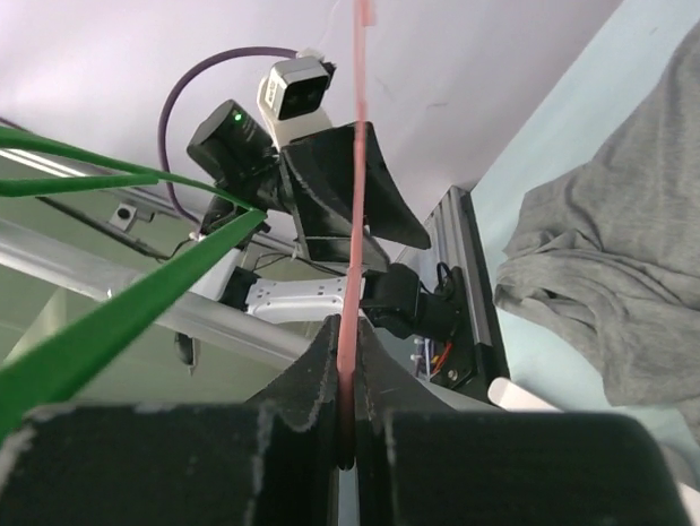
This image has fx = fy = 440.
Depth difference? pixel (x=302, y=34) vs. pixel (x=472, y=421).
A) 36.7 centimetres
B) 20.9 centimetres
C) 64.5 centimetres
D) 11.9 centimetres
C) 64.5 centimetres
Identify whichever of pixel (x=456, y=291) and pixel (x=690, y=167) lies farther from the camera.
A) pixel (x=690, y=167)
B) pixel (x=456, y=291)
B) pixel (x=456, y=291)
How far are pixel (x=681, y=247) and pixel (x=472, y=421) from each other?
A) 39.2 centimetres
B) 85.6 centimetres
A) 39.2 centimetres
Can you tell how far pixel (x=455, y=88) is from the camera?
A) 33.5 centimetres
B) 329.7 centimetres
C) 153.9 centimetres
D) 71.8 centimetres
D) 71.8 centimetres
